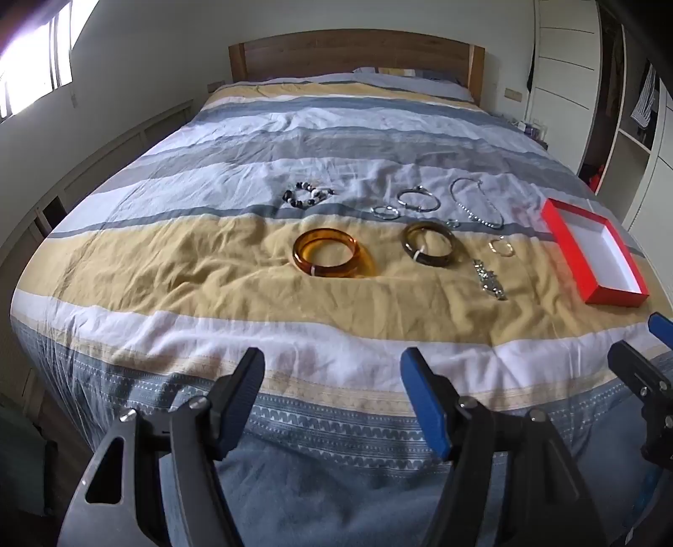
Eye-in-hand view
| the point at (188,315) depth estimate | 23.6 cm |
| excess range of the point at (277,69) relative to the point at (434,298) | 111.8 cm |
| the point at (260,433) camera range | 16.5 cm |
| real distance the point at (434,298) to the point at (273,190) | 29.3 cm |
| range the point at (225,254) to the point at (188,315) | 9.2 cm |
